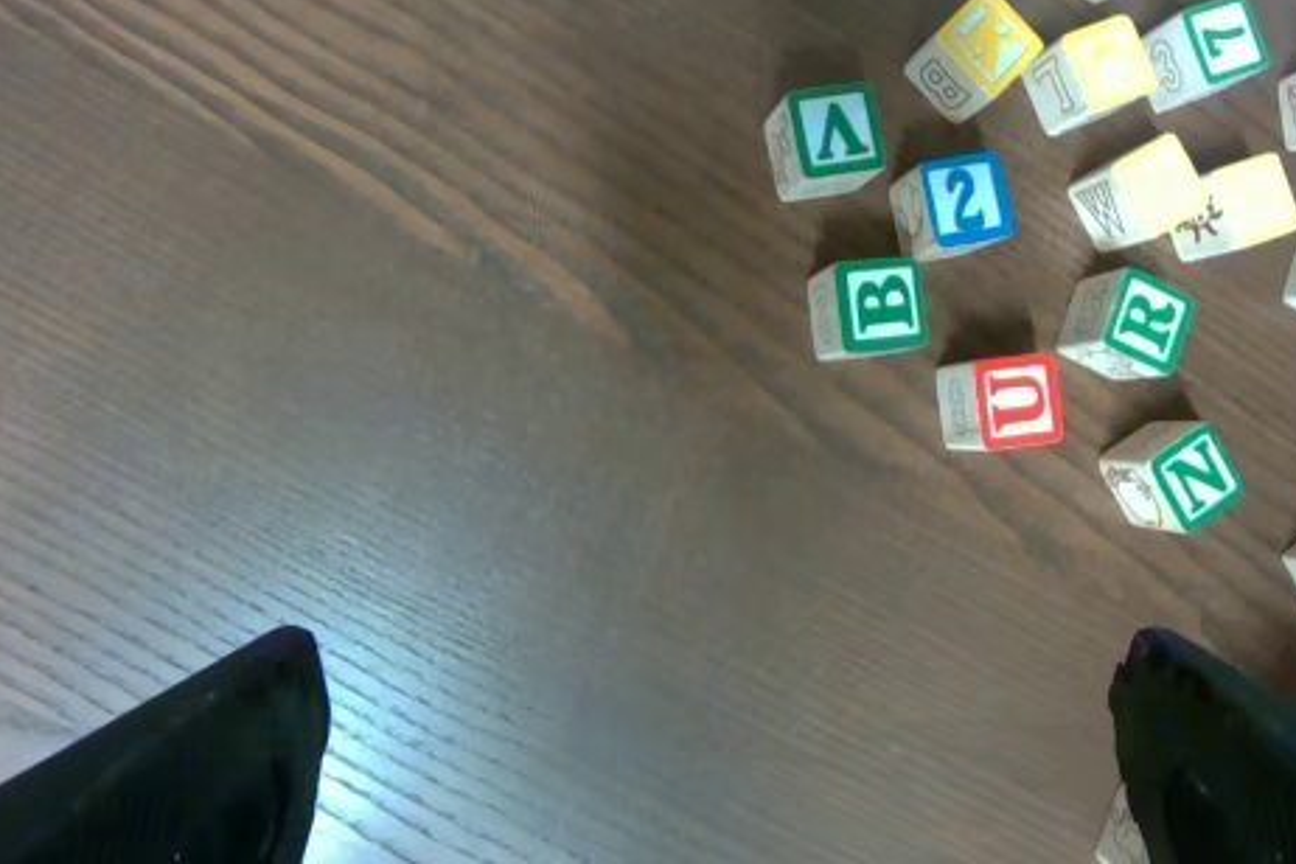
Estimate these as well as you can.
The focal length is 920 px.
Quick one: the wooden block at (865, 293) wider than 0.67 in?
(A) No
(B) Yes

B

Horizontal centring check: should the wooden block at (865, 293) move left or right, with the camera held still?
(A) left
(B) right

A

